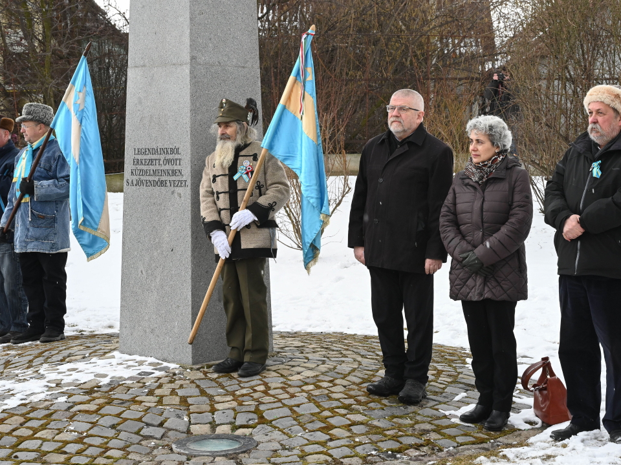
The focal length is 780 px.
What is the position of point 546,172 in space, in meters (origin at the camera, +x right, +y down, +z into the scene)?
(3.37, -0.86, 11.07)

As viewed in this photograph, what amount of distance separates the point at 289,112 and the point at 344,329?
3.06 m

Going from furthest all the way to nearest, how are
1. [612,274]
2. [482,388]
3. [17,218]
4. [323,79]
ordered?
[323,79] > [17,218] > [482,388] > [612,274]

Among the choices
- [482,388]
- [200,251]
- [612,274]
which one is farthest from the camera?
[200,251]

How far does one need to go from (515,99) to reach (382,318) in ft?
23.7

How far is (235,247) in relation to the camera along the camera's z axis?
548cm

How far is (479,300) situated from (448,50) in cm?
1176

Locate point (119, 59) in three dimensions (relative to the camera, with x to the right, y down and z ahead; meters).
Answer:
(-4.14, -3.78, 17.14)

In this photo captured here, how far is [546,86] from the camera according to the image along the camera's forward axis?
10826 millimetres

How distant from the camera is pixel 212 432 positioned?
4.58 meters

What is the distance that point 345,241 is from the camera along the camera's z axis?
40.6ft

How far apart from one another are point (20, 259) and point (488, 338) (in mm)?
4366

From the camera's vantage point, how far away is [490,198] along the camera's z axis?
4.61 metres

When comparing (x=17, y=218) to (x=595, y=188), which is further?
(x=17, y=218)

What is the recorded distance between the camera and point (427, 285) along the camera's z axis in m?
5.06

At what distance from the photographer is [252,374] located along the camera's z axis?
546 centimetres

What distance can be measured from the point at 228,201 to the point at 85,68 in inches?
84.3

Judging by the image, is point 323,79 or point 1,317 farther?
point 323,79

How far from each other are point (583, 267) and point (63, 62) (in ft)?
46.3

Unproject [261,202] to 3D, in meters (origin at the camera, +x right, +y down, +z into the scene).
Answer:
(-0.34, -0.21, 5.45)

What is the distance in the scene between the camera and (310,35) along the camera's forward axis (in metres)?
5.70

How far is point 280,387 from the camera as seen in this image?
524 cm

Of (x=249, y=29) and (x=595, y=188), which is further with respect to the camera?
(x=249, y=29)
